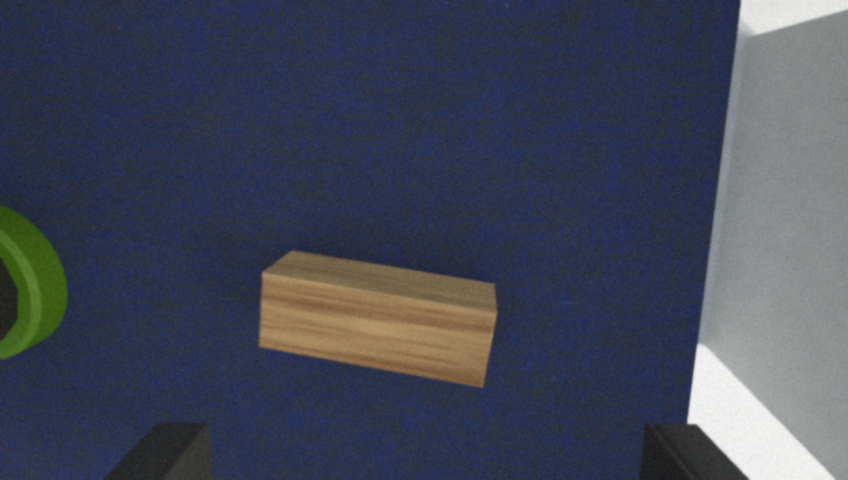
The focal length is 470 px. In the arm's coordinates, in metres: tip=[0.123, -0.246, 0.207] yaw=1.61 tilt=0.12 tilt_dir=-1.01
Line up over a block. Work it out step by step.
Block: pixel (378, 316)
Spot straight below the gripper: (455, 260)
Error right in the image ≈ -0.033 m
Error up in the image ≈ -0.015 m
Image right, in the arm's axes = (cos(yaw), sin(yaw)) = (cos(1.61), sin(1.61)) = (-0.039, 0.999)
Image up, in the arm's axes = (-sin(yaw), cos(yaw)) = (-0.999, -0.039)
Move = error right × image right + error up × image up = -0.033 × (-0.039, 0.999) + (-0.015) × (-0.999, -0.039) = (0.016, -0.032) m
New position = tip + move = (0.123, -0.246) + (0.016, -0.032) = (0.139, -0.278) m
Distance to move = √(0.016² + (-0.032)²) = 0.036 m
Already lined up (within 0.02 m)? 0.036 ≥ 0.02, so no
